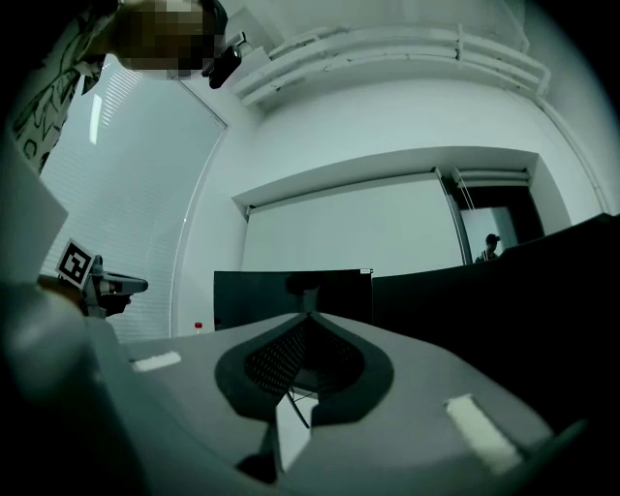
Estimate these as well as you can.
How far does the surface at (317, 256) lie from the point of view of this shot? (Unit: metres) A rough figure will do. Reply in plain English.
The estimated depth of the surface at (317, 256) from the camera is 0.75 m.
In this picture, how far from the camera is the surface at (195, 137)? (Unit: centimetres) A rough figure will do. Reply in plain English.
The surface at (195, 137) sits 69 cm from the camera.
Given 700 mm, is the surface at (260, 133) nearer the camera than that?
Nope
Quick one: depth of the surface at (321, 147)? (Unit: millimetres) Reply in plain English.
In this image, the depth of the surface at (321, 147) is roughly 756 mm.
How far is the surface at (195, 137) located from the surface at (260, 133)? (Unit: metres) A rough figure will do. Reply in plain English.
The Euclidean distance from the surface at (195, 137) to the surface at (260, 133) measures 0.65 m.
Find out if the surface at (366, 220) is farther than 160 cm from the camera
Nope
